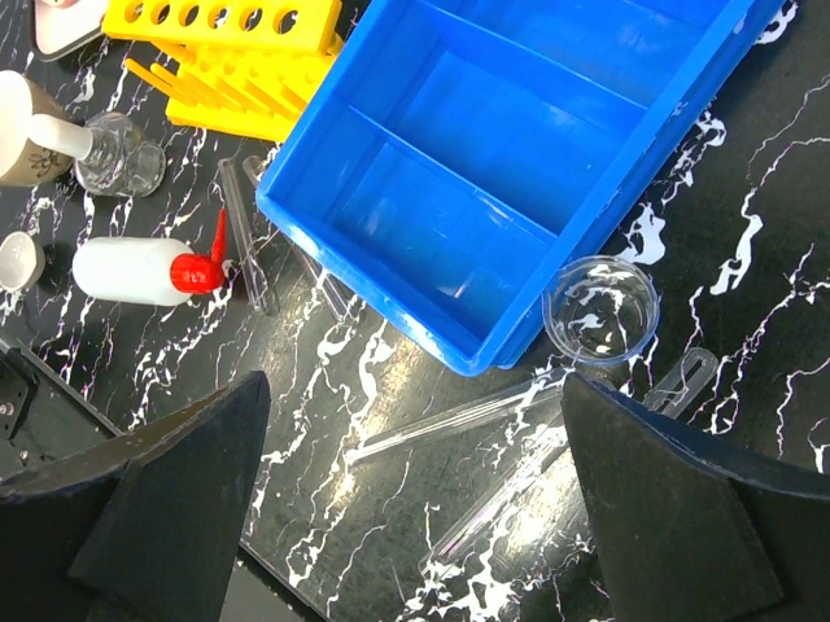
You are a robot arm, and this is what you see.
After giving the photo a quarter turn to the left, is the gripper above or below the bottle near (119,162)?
above
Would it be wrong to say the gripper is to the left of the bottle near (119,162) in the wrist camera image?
yes
